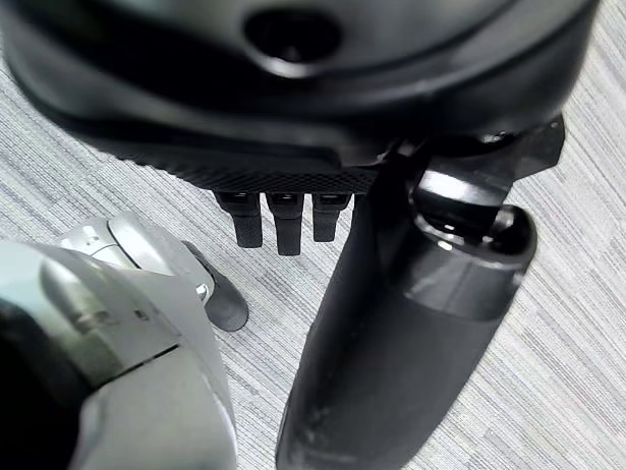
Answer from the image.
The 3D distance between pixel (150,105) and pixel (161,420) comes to 121 millimeters.
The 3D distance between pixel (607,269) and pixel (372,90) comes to 993 millimeters.
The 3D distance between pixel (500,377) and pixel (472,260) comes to 780 millimeters.
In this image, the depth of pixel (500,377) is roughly 667 millimeters.
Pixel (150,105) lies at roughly 66 millimeters from the camera.
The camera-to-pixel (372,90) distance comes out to 62 millimeters.
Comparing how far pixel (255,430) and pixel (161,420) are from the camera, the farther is pixel (255,430).
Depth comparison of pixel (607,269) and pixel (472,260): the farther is pixel (607,269).
